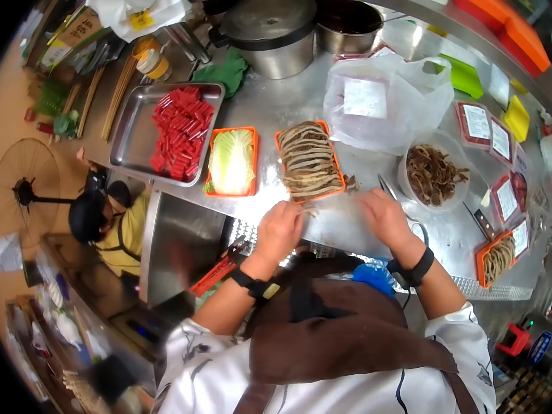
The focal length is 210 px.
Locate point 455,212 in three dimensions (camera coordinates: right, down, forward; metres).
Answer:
(0.457, 0.020, 0.400)

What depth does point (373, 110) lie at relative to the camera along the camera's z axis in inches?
15.76

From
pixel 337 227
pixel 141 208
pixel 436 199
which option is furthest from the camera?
pixel 141 208

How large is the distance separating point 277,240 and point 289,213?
0.170 feet

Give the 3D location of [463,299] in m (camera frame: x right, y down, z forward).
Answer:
(0.342, 0.180, 0.250)

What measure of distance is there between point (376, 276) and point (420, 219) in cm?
17.4

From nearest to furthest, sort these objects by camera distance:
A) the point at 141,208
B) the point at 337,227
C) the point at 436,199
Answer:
1. the point at 436,199
2. the point at 337,227
3. the point at 141,208

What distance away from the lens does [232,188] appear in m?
0.472

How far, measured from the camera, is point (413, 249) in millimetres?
303

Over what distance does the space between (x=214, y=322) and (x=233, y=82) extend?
1.819ft

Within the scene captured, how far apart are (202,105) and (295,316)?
540 millimetres

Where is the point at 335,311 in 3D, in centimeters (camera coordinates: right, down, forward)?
(8.8, 16.3, 29.1)

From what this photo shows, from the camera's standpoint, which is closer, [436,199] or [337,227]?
[436,199]

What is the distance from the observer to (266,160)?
49.8cm

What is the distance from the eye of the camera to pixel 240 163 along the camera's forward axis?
0.459 m

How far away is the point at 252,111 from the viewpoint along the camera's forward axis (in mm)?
511

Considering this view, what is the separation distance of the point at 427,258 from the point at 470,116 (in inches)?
18.56

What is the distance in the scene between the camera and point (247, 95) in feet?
1.688

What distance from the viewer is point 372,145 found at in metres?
0.411

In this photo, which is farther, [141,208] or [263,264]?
[141,208]

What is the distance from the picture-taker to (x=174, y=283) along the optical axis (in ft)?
2.817

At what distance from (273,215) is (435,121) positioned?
0.375 m
